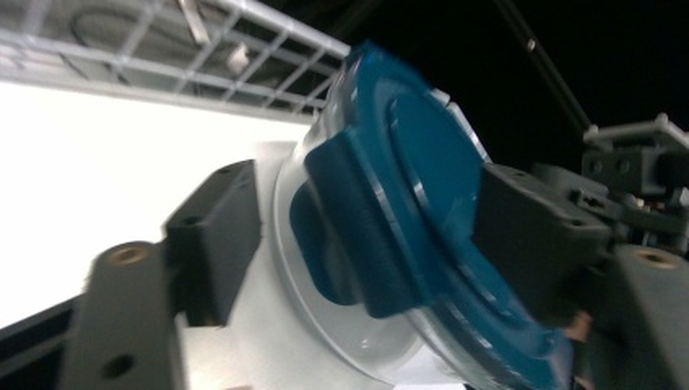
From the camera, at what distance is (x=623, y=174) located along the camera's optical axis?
23.7cm

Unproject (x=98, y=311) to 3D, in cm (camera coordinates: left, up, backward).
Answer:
(4.0, -1.9, -5.7)

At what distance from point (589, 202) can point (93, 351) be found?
20.8cm

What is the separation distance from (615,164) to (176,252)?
284 millimetres

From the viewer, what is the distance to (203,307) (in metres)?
0.080

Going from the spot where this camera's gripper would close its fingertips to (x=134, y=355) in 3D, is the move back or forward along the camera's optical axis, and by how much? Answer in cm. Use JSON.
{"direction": "back", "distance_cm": 5.8}

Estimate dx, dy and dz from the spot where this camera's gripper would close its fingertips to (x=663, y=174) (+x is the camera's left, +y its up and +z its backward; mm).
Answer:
(-199, 9, -115)

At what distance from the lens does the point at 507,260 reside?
0.097 m

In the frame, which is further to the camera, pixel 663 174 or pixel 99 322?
pixel 663 174

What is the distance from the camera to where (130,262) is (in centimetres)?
6.9

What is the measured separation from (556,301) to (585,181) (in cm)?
12.6

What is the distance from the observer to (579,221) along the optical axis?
76mm

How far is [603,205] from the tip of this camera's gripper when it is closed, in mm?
146

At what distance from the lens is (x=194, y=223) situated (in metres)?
0.077

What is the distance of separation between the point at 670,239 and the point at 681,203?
51mm

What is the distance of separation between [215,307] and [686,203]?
0.282 metres

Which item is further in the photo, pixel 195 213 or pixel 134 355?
pixel 195 213

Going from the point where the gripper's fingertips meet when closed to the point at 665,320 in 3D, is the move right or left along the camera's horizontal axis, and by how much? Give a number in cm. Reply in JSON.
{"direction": "right", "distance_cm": 4.6}

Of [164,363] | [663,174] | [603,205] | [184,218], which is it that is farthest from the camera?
[663,174]

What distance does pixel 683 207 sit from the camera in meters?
0.220

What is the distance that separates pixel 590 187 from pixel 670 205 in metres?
0.092

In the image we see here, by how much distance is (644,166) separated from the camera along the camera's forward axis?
0.737 ft

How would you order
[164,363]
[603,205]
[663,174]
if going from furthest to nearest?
[663,174] → [603,205] → [164,363]

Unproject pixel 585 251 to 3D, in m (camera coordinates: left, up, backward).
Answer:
(-0.052, -0.012, -0.075)

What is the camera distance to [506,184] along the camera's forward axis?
0.097 m

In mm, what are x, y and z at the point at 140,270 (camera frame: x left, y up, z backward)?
(39, -14, -67)

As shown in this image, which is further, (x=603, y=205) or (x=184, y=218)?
(x=603, y=205)
